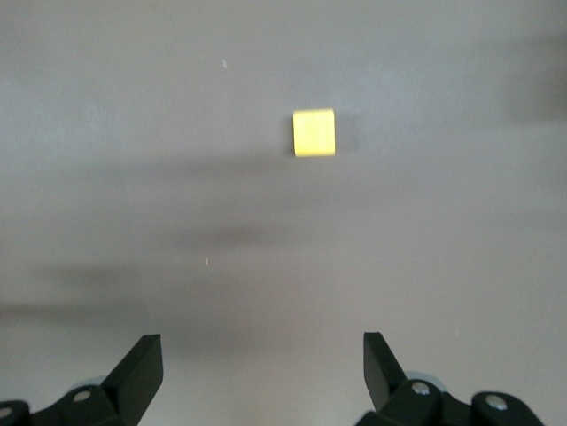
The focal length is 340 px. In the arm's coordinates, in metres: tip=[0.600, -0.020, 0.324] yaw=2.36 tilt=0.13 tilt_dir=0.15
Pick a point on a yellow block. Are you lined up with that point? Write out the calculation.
Yellow block: pixel (314, 124)
Spot straight below the gripper: (293, 206)
Offset right in the picture ≈ 0.027 m
Offset up in the picture ≈ 0.109 m
Picture right, in the arm's axes = (cos(yaw), sin(yaw)) = (cos(2.36), sin(2.36)) = (-0.710, 0.704)
Picture up, in the arm's axes = (-sin(yaw), cos(yaw)) = (-0.704, -0.710)
Move = offset right * picture right + offset up * picture up = 0.027 * (-0.710, 0.704) + 0.109 * (-0.704, -0.710) = (-0.096, -0.058) m
New position = tip + move = (0.600, -0.020) + (-0.096, -0.058) = (0.504, -0.078) m
Length of the move = sqrt((-0.096)^2 + (-0.058)^2) = 0.112 m
Lined up (within 0.02 m)? 0.112 >= 0.02, so no
